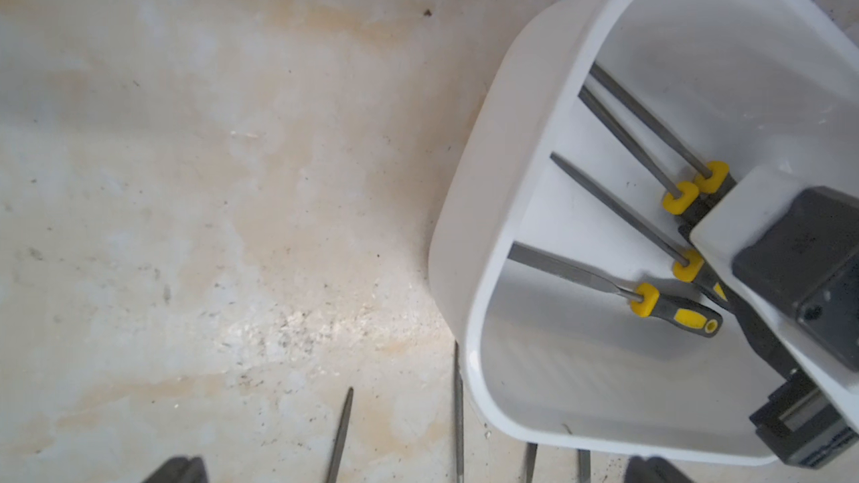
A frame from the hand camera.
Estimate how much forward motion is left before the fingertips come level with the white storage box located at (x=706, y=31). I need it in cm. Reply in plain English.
Counting only the direction the gripper points, the white storage box located at (x=706, y=31) is ahead of the jaw tips by 12.6 centimetres.
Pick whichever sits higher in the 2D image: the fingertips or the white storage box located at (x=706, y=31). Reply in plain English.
In the 2D image, the white storage box located at (x=706, y=31) appears higher than the fingertips.
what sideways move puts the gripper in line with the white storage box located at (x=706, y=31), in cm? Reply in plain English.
Seen from the wrist camera, the white storage box located at (x=706, y=31) is offset from the fingertips by 12.1 centimetres right.
